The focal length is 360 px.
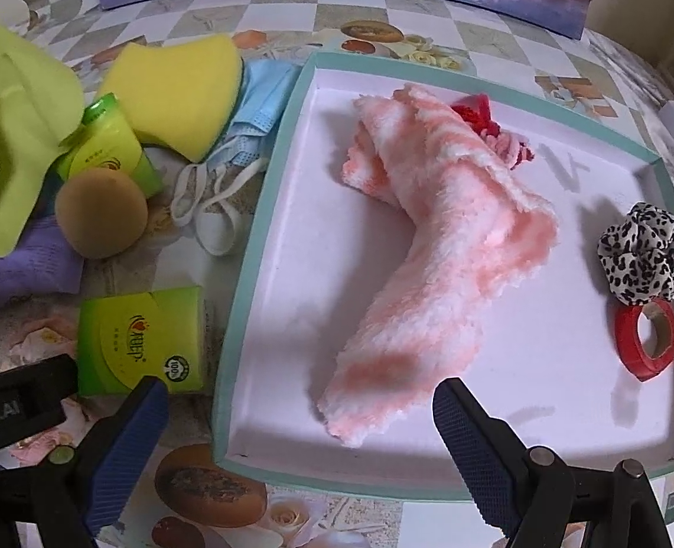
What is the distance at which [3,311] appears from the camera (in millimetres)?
153

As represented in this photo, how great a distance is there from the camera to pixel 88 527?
46mm

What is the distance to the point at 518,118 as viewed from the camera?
0.704ft

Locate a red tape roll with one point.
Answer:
[646, 341]

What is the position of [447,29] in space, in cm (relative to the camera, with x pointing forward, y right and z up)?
(26.9, 10.8, 22.3)

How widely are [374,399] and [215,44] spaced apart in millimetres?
197

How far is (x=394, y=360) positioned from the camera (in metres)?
0.131

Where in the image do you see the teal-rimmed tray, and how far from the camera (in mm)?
(244, 276), 141 mm

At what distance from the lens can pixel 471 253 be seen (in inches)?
5.18

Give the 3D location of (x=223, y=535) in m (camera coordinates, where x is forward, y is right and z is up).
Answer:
(0.126, -0.047, -0.117)

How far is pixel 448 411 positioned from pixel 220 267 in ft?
0.411

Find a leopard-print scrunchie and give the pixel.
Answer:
[643,252]

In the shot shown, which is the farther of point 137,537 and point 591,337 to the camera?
point 591,337

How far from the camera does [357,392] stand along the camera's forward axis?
0.133 m

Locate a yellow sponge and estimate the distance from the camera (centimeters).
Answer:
[179, 93], 16.4 centimeters

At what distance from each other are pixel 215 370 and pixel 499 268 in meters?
0.136

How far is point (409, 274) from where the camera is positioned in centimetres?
13.8

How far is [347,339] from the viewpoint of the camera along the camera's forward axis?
6.34 inches

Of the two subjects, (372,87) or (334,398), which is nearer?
(334,398)

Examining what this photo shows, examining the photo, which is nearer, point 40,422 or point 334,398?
point 40,422

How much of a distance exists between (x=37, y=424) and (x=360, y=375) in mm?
120
